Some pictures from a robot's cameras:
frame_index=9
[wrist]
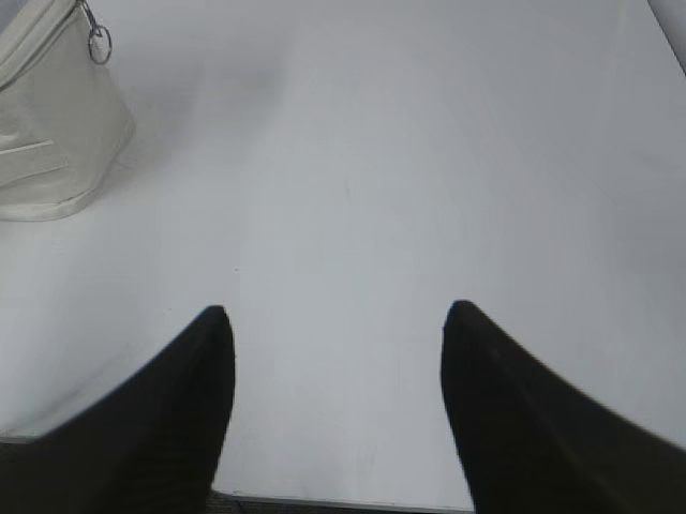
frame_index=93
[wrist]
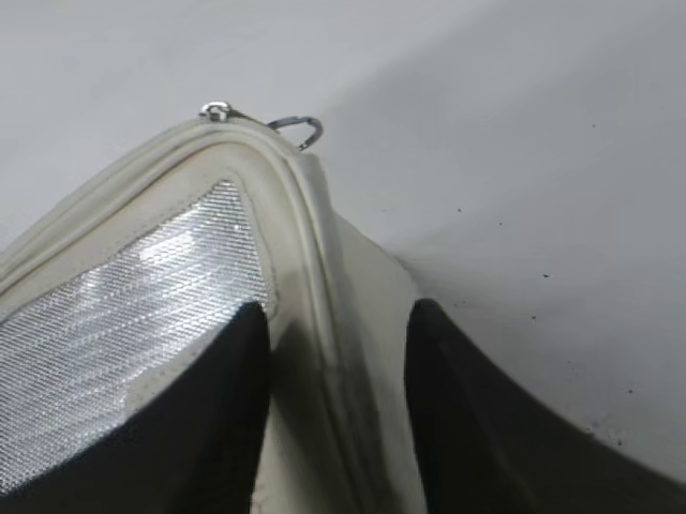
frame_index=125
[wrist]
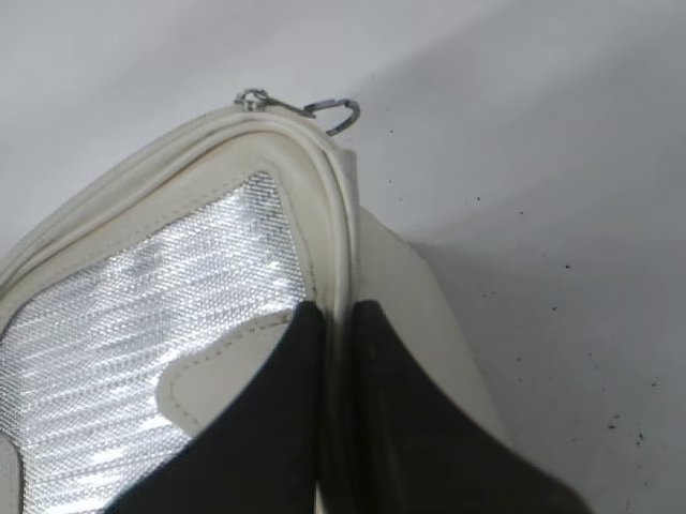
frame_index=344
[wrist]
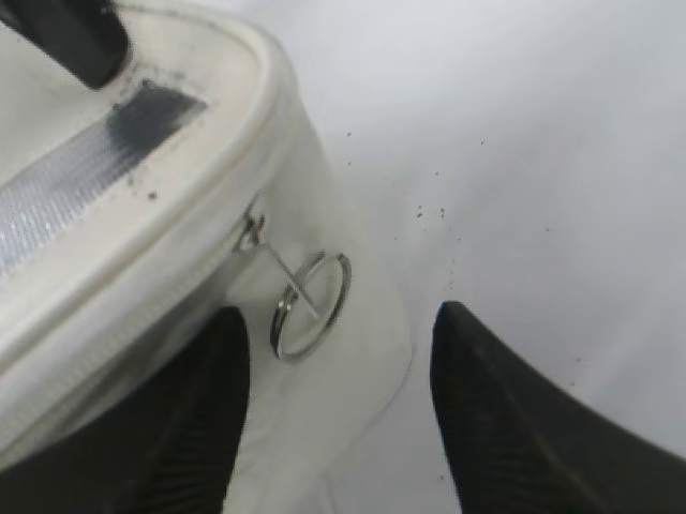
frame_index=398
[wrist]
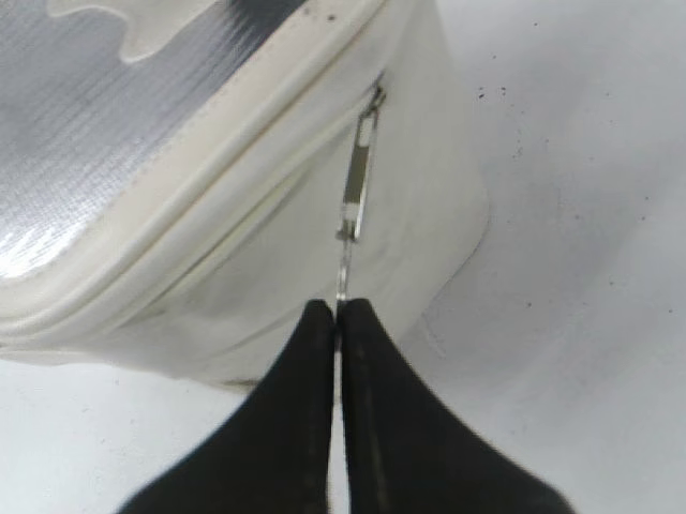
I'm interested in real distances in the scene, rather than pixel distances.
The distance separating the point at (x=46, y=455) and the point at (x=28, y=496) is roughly 1.8 centimetres.
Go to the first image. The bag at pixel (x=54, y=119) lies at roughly 35.5 centimetres from the camera.
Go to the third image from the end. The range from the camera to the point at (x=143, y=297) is 15.5 centimetres.
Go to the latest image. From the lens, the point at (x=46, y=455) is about 23.2 centimetres away.
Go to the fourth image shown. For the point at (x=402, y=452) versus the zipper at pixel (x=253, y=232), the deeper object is the point at (x=402, y=452).
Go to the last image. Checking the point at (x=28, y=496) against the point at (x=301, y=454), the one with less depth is the point at (x=301, y=454).
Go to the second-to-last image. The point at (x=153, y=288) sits 8.9 centimetres from the camera.
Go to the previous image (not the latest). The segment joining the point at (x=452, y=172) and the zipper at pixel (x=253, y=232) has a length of 16.8 centimetres.
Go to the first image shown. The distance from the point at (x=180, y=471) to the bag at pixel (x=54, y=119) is 33.9 centimetres.
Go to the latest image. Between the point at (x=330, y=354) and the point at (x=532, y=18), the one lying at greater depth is the point at (x=532, y=18).
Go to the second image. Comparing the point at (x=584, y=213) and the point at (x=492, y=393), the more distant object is the point at (x=584, y=213).
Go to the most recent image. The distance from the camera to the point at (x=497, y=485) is 5.8 centimetres.
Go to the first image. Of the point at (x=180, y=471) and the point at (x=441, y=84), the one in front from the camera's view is the point at (x=180, y=471).
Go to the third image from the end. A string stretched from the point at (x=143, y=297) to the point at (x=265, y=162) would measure 5.4 centimetres.
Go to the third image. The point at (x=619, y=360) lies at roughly 18.3 centimetres from the camera.
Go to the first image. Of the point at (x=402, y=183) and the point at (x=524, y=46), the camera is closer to the point at (x=402, y=183).
